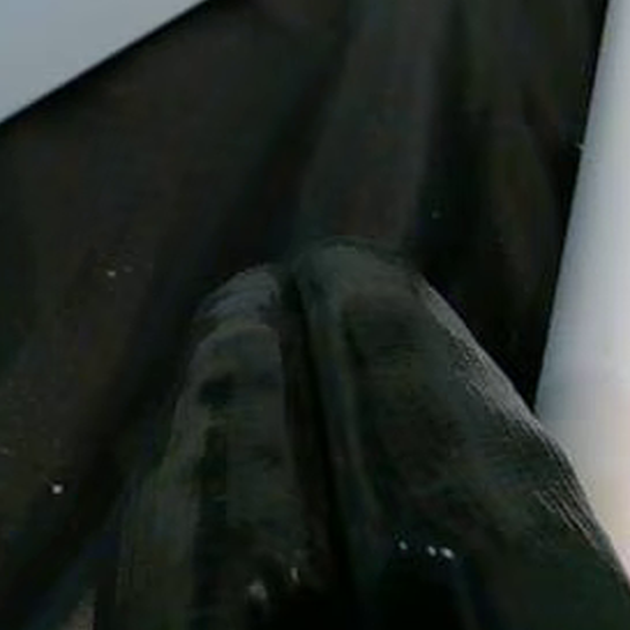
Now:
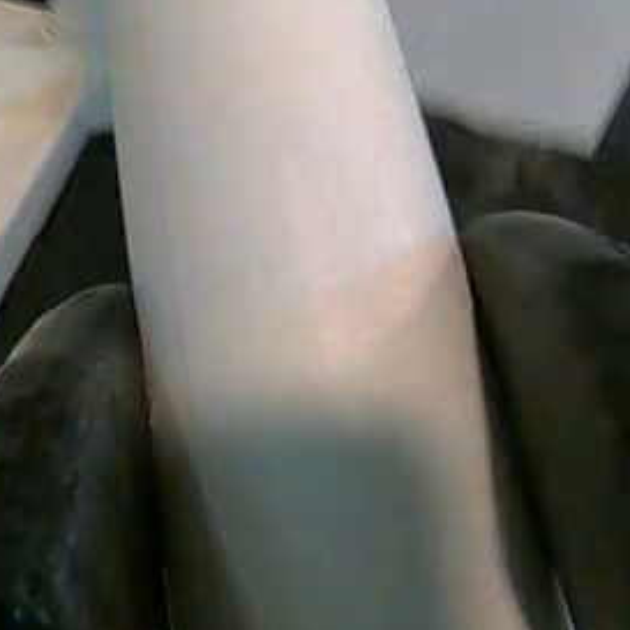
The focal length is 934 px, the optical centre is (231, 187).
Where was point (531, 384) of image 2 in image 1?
on the gripper
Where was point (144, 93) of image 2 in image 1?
moved
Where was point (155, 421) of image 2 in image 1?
moved
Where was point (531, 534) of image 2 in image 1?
on the gripper
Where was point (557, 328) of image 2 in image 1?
on the gripper
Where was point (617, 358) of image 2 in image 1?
on the gripper
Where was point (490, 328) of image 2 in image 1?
on the gripper
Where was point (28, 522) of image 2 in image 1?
on the gripper
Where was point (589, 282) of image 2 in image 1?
on the gripper
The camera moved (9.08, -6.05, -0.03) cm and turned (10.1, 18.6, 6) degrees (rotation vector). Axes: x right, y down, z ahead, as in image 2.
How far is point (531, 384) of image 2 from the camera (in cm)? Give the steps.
Match in image 1: it moves with the camera, so can't triangulate
Depth ≈ 7.1 cm
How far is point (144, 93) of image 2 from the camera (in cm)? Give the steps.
Match in image 1: it moved, so can't triangulate
Depth ≈ 8.9 cm
